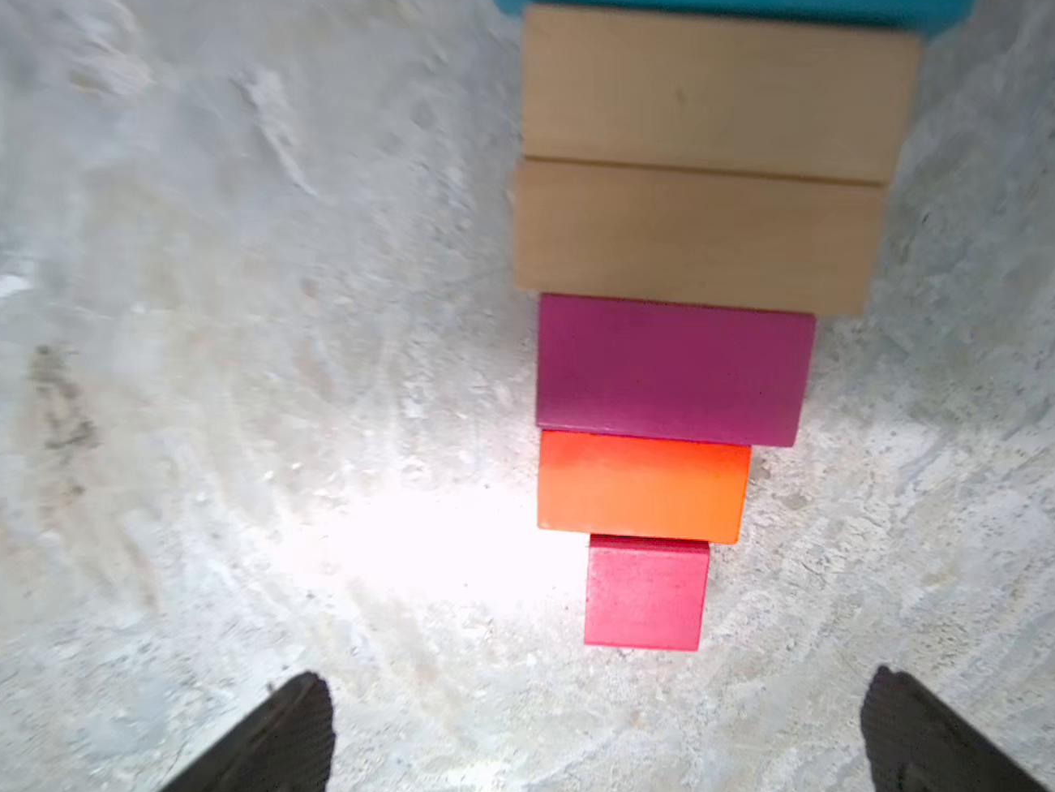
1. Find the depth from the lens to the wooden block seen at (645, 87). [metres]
0.110 metres.
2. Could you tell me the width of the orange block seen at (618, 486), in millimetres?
23 millimetres.
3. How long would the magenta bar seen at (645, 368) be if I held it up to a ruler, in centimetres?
6.1 centimetres.
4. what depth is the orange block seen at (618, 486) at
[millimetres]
132 millimetres.
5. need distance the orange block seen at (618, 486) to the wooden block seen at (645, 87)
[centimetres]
8.0 centimetres.
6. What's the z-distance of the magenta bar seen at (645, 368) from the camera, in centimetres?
12.4 centimetres.
